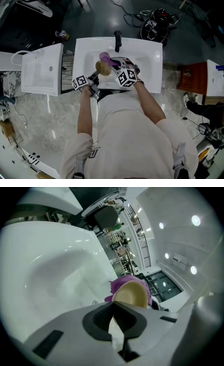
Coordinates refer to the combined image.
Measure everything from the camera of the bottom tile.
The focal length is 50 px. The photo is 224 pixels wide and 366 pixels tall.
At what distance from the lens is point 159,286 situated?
12.114ft

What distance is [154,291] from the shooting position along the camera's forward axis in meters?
3.672

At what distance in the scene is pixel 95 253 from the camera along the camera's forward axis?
21.8cm

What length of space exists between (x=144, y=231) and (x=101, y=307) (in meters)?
6.614

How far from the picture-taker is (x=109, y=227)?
0.784m

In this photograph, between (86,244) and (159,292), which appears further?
(159,292)

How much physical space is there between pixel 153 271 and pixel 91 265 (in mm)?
6481

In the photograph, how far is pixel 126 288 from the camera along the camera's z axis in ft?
0.440

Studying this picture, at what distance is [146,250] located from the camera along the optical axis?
191.48 inches

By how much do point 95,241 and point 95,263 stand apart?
129 millimetres

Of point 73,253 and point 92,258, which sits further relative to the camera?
point 92,258

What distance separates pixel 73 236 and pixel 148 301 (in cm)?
30.8

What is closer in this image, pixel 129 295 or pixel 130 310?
pixel 130 310

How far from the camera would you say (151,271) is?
4977 millimetres

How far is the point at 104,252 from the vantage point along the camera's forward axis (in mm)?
299

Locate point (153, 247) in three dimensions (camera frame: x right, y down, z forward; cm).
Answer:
(439.6, -301.2, 438.9)

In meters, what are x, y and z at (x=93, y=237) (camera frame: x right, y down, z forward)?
(-0.098, -0.195, 0.231)
